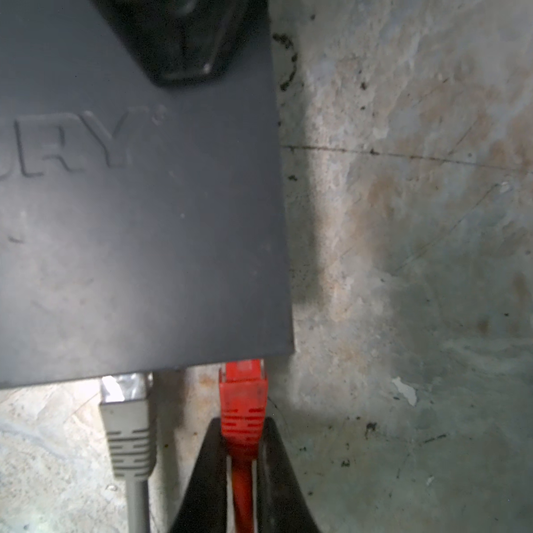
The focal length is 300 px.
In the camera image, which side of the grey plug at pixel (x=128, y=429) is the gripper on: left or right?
right
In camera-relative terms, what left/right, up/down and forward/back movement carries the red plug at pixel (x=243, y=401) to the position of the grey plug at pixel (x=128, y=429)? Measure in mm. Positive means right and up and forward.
-31, -5, -4
